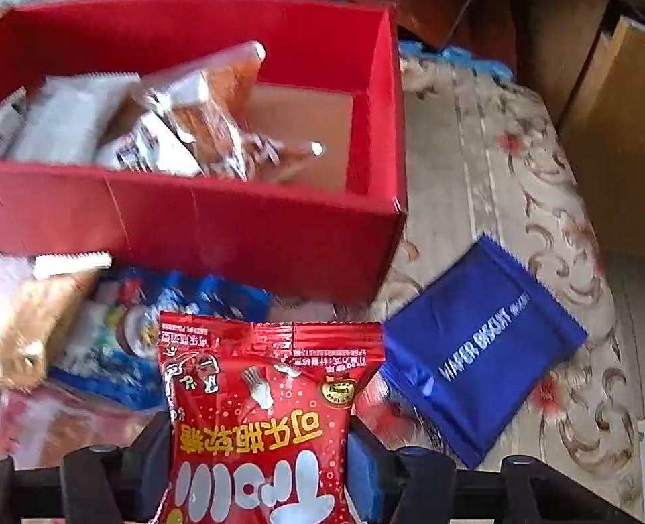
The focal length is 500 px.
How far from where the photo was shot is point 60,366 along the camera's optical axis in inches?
7.37

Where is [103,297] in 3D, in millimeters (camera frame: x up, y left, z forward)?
(-15, 98, 210)

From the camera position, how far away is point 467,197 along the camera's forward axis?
0.928 ft

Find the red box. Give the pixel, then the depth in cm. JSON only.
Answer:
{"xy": [129, 220], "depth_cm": 19.6}

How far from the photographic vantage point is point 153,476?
0.313 feet

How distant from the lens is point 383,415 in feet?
0.664

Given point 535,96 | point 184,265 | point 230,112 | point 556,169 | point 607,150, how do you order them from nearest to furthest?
1. point 184,265
2. point 230,112
3. point 556,169
4. point 535,96
5. point 607,150

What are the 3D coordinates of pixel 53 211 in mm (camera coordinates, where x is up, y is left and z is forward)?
(25, 117, 197)

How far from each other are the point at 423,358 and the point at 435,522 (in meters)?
0.140

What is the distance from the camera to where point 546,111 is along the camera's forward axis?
0.334m

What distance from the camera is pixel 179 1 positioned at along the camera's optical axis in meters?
0.287

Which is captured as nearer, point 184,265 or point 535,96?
point 184,265

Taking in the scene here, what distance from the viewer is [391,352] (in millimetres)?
208

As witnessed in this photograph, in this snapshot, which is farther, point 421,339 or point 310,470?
point 421,339

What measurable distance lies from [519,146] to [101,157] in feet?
0.859

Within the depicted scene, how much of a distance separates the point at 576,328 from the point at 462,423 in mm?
87

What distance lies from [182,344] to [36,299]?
10.3 centimetres

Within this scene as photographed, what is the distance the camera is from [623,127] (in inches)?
13.99
